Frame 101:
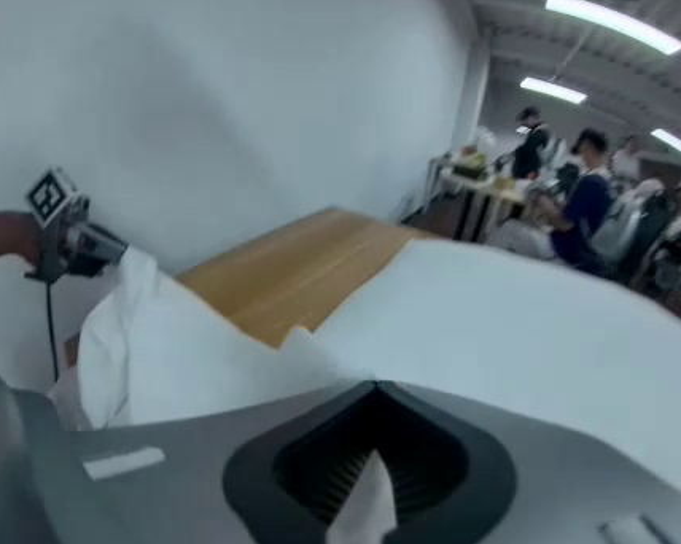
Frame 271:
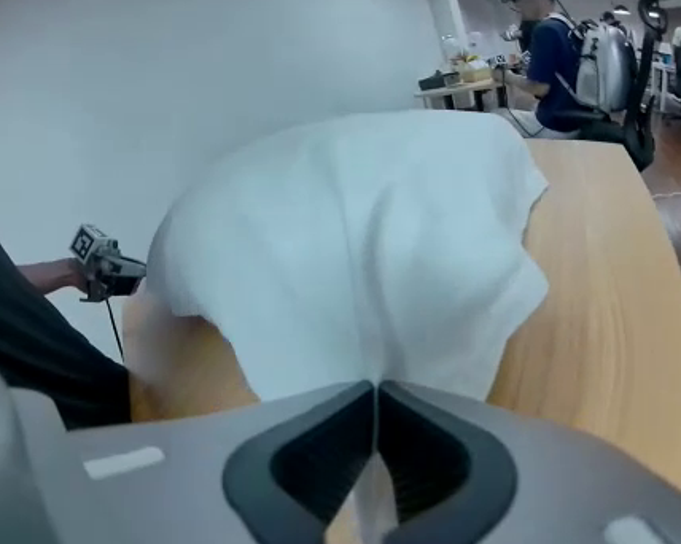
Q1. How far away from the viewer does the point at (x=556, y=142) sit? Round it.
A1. About 34 cm

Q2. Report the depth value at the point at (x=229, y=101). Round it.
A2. About 113 cm

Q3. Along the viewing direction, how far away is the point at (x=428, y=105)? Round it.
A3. About 254 cm

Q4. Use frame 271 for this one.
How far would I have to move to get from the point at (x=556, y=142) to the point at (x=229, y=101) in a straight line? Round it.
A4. About 149 cm

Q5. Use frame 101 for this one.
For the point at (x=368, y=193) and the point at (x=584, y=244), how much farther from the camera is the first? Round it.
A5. About 75 cm

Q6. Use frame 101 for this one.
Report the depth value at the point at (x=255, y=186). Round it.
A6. About 94 cm

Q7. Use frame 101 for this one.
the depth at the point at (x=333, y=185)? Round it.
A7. About 138 cm

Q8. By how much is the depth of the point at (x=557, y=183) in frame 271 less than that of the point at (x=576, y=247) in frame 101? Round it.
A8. 80 cm

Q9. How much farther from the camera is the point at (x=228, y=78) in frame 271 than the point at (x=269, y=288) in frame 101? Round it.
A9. 63 cm

